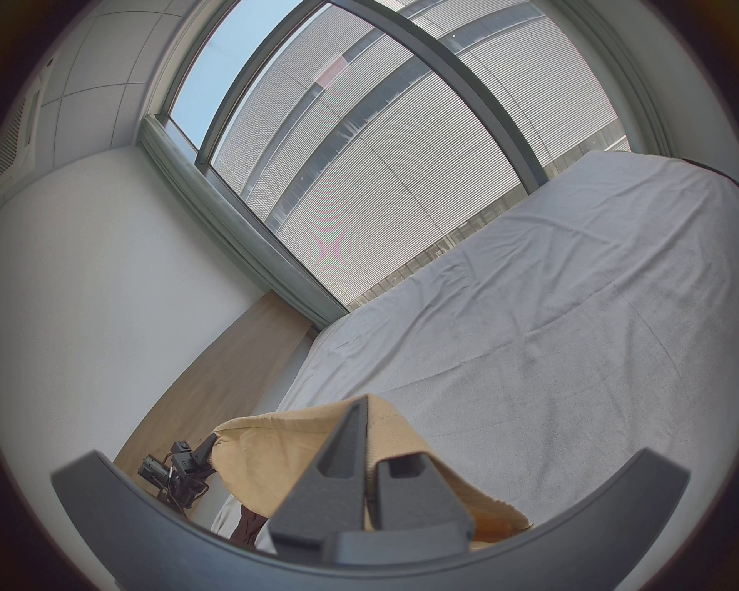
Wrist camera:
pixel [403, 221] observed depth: 41.5 inches
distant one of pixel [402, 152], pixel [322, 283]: pixel [322, 283]
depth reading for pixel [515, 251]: 20.4 inches
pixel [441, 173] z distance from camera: 34.8 inches
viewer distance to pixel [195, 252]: 42.7 inches
